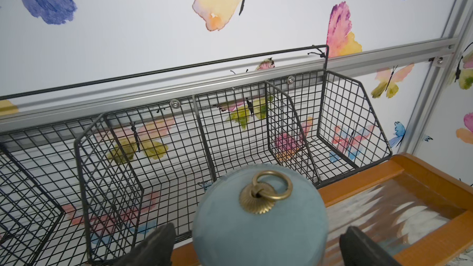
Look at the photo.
<question>Tell me how far the end effector's fingertips are from the pale blue tea canister at [260, 231].</question>
<answer>Around 5 mm.</answer>
